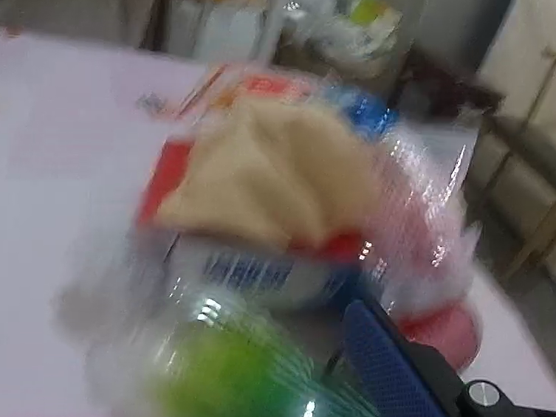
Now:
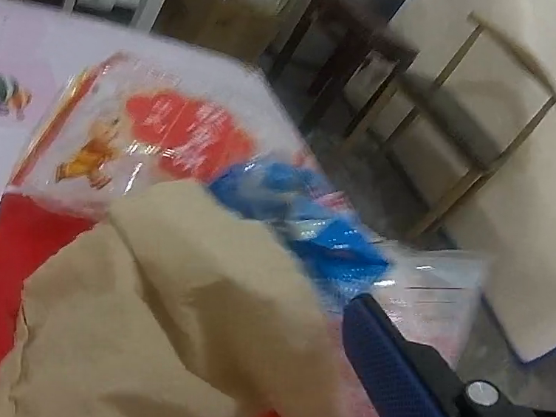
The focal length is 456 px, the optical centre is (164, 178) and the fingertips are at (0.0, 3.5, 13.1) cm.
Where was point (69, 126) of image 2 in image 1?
[206, 97]
